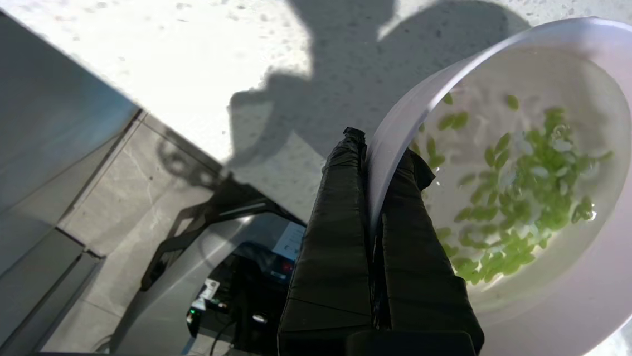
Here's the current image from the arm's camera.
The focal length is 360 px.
Q: Which lies at a shorter distance from the camera: pixel (461, 191) or pixel (129, 200)?
A: Pixel (461, 191)
Q: How far away from the viewer does pixel (377, 37) sit?
A: 0.180 m
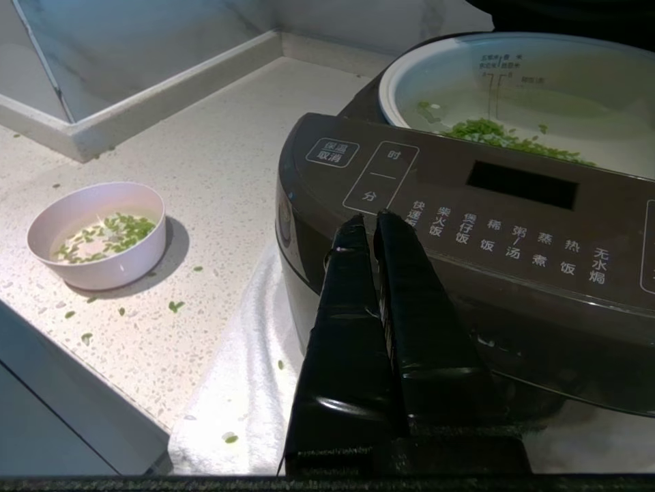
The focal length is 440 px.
Q: Which lies at a shorter distance from the camera: pixel (71, 139) or the bowl seen at (99, 236)?
A: The bowl seen at (99, 236)
Q: How far away from the viewer does pixel (568, 400) sit?
A: 0.158 m
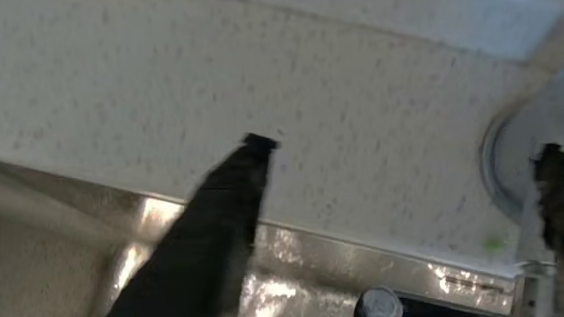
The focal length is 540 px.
Q: How far away from the viewer does pixel (324, 96) sit?
A: 0.232 m
